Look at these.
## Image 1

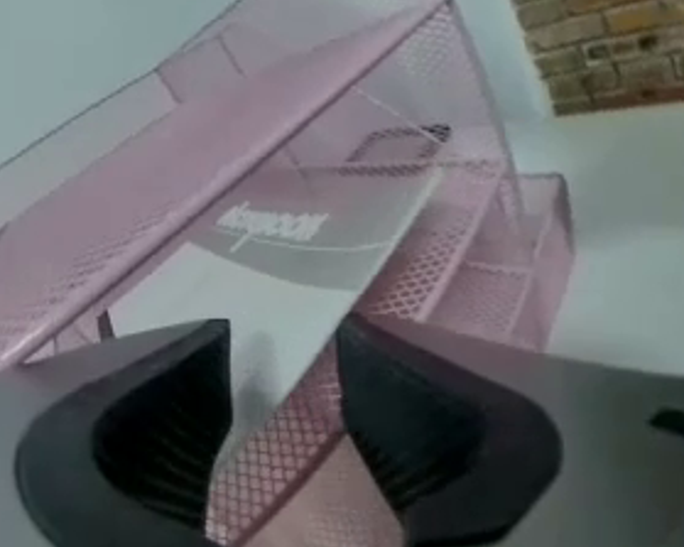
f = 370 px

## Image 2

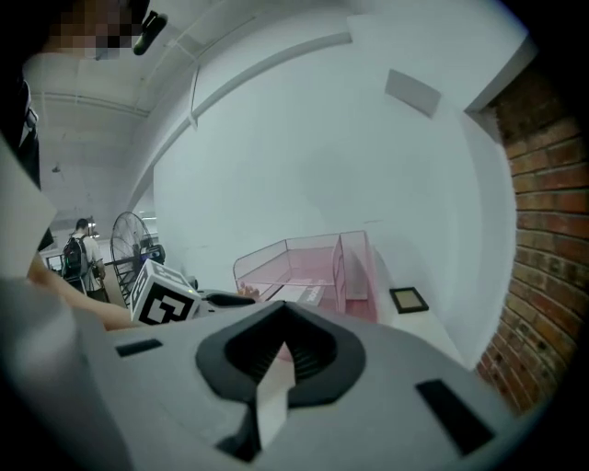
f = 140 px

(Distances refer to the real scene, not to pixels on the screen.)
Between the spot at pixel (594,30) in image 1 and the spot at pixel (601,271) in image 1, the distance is 0.61 metres.
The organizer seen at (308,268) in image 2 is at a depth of 0.56 metres.
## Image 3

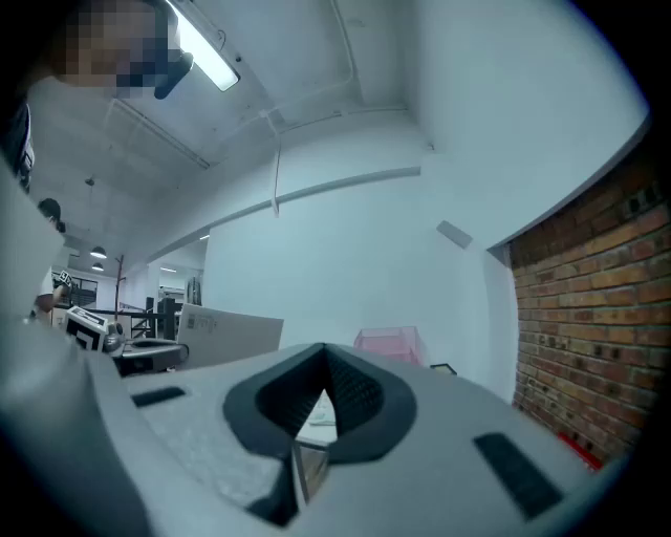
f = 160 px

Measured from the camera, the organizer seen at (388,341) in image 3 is 0.83 metres away.
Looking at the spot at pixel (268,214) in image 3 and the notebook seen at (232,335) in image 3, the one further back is the spot at pixel (268,214) in image 3.
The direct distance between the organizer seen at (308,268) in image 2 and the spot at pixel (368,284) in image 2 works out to 0.25 metres.
